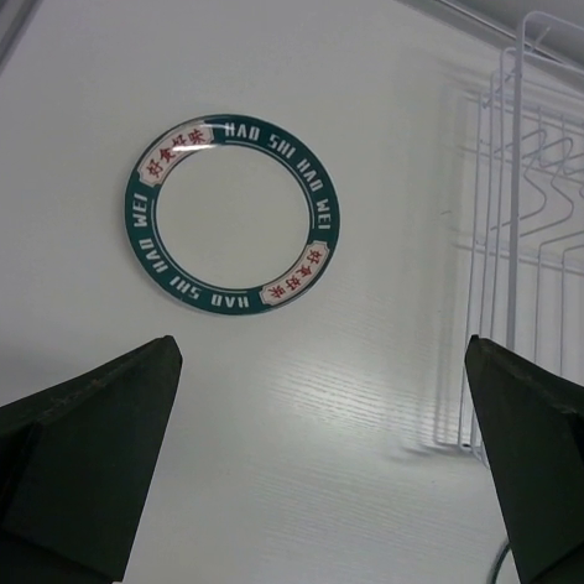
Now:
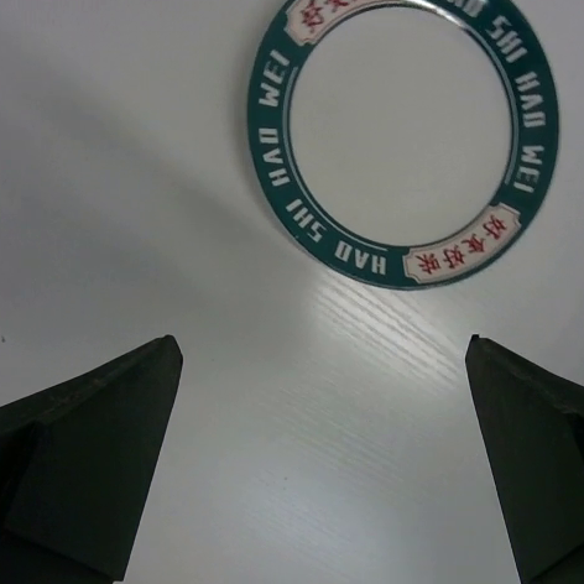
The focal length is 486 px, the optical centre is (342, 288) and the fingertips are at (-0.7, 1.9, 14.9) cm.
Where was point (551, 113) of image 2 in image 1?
[324, 178]
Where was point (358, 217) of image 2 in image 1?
[222, 276]
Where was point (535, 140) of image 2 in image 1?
[321, 197]
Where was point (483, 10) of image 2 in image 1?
[260, 134]
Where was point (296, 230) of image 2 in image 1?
[180, 295]
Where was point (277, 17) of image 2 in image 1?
[132, 175]
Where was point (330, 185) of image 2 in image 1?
[197, 263]
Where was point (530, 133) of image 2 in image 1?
[316, 193]
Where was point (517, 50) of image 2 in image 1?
[290, 149]
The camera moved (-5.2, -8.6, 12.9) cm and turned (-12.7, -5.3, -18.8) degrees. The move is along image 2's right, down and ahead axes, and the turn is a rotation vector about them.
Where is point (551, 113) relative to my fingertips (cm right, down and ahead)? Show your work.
In image 1: (324, 178)
Lens distortion: small
With the camera's turn undone = (324, 178) rotated by (12.7, 5.3, 18.8) degrees = (427, 66)
Parallax in x = 427 − 551 = -124 px
Pixels from centre = 427 − 342 = 85 px
Depth = (focal length × move right − pixels from centre × move ahead) ÷ parallax = (486 × (-5.2) − 85 × 12.9) ÷ (-124) = (-2527.2 − 1096.5) ÷ (-124) = -3623.7 ÷ (-124) = 29.2 cm
Right of the camera ≈ 12.7 cm
Down from the camera ≈ -10.7 cm
Offset = (right, down, depth) − fingertips = (12.7, -10.7, 29.2) − (-0.7, 1.9, 14.9) = (13.4, -12.6, 14.3) cm
Would closing now pinch that exact spot? no
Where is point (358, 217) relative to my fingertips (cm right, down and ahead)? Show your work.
In image 1: (222, 276)
Lens distortion: small
With the camera's turn undone = (222, 276) rotated by (12.7, 5.3, 18.8) degrees = (293, 137)
Parallax in y = 137 − 217 = -80 px
Pixels from centre = 137 − 288 = -151 px
Depth = (focal length × move down − pixels from centre × move ahead) ÷ parallax = (486 × (-8.6) − (-151) × 12.9) ÷ (-80) = (-4179.6 − (-1947.9)) ÷ (-80) = -2231.7 ÷ (-80) = 27.9 cm
Right of the camera = (x − centre x) × depth ÷ focal length = (358 − 342) × 27.9 ÷ 486 = 0.9 cm
Down from the camera = (y − centre y) × depth ÷ focal length = (217 − 288) × 27.9 ÷ 486 = -4.1 cm
Offset = (right, down, depth) − fingertips = (0.9, -4.1, 27.9) − (-0.7, 1.9, 14.9) = (1.6, -6.0, 13.0) cm
Would closing now pinch that exact spot? no
